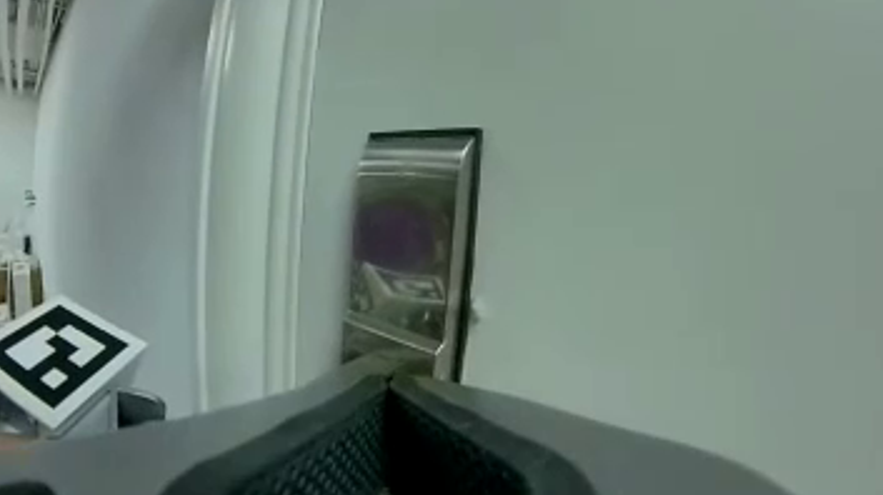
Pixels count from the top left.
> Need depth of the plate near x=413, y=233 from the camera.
18.5 centimeters.
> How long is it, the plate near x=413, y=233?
11.6 centimeters.
